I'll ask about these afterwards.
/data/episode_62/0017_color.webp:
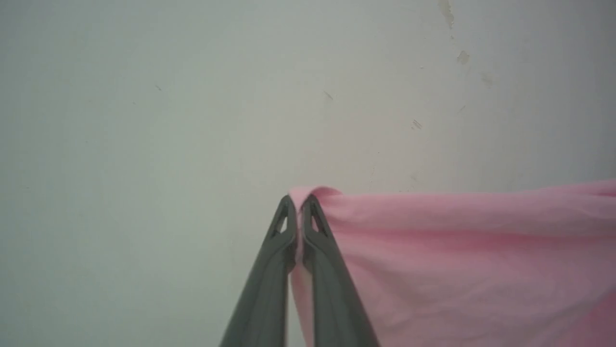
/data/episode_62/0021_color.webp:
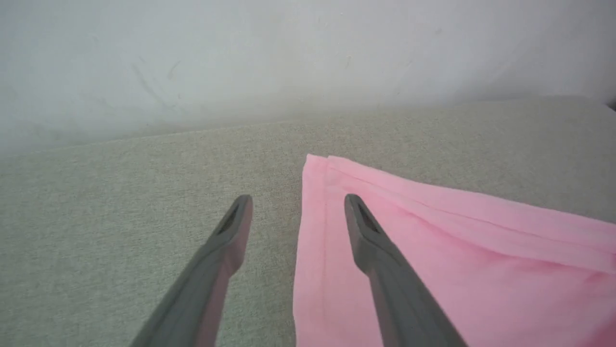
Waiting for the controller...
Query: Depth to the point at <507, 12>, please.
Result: 0.297 m.
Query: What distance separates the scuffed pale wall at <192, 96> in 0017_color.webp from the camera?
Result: 0.298 m.
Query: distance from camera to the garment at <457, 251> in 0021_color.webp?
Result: 0.184 m.
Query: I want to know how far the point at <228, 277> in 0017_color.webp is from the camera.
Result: 0.322 m.
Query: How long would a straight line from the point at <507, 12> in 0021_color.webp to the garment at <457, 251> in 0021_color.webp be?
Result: 0.330 m.
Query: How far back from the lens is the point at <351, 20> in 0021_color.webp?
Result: 0.270 m.
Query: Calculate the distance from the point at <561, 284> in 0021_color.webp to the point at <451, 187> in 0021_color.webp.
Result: 0.111 m.
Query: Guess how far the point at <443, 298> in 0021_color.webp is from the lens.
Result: 0.162 m.
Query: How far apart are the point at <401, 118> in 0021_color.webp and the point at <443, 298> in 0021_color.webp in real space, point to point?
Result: 0.215 m.
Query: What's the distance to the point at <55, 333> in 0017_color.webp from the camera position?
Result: 0.327 m.
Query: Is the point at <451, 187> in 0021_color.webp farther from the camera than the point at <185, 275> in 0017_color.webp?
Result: No.
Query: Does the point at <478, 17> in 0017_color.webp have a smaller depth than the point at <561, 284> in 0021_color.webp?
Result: No.
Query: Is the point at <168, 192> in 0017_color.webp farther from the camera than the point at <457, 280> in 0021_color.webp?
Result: Yes.
